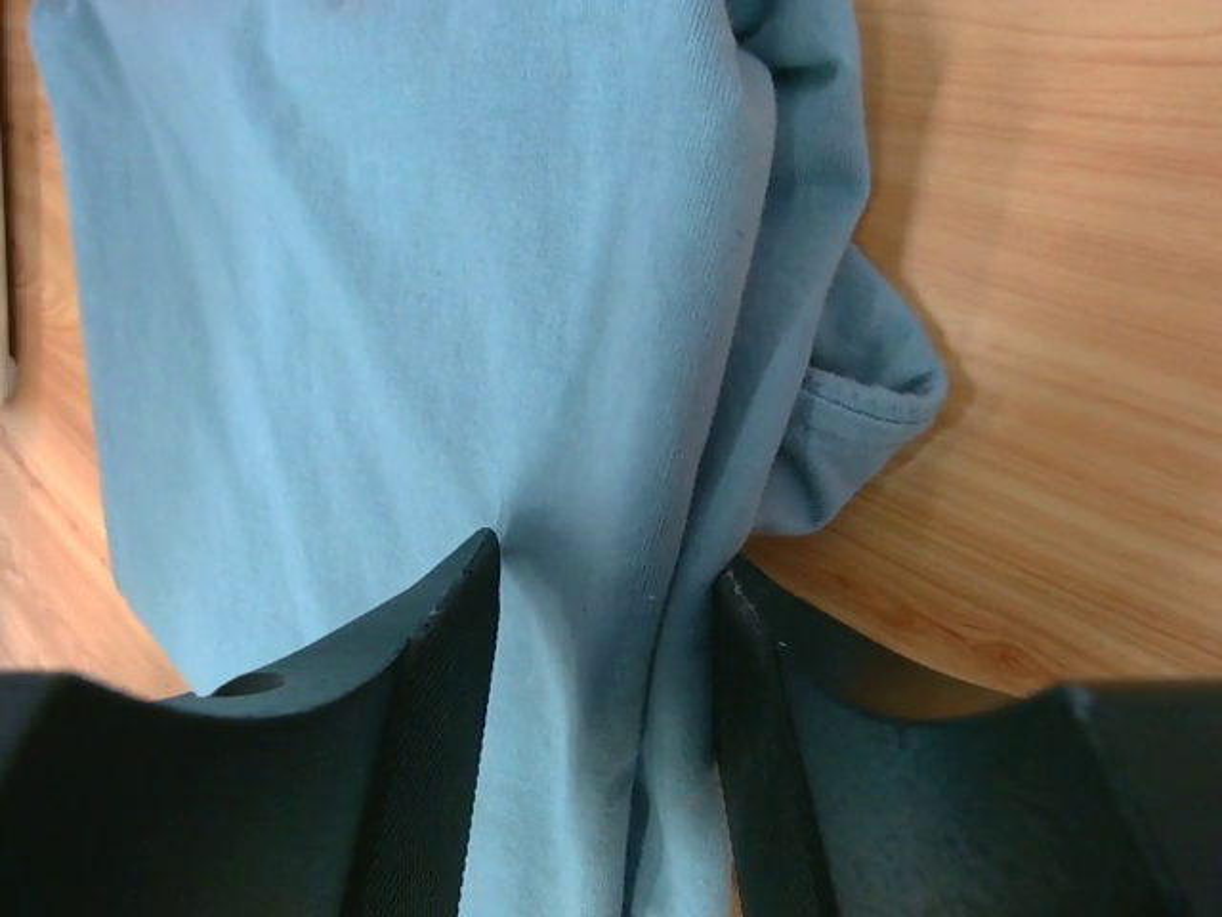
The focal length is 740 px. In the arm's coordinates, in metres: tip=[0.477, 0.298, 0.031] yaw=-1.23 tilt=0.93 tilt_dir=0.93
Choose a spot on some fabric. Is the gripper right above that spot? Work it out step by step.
Fabric: at (434, 268)
Spot straight below the gripper: (597, 556)
Error right in the picture ≈ -0.037 m
Error up in the picture ≈ 0.059 m
Picture right, in the arm's axes = (cos(yaw), sin(yaw)) = (cos(-1.23), sin(-1.23)) = (0.334, -0.942)
Picture up, in the arm's axes = (-sin(yaw), cos(yaw)) = (0.942, 0.334)
Move = error right · picture right + error up · picture up = -0.037 · (0.334, -0.942) + 0.059 · (0.942, 0.334) = (0.043, 0.055) m
New position = tip + move = (0.477, 0.298) + (0.043, 0.055) = (0.520, 0.353) m
Length of the move = √(0.043² + 0.055²) = 0.070 m
Lined up (within 0.02 m)? 0.070 ≥ 0.02, so no
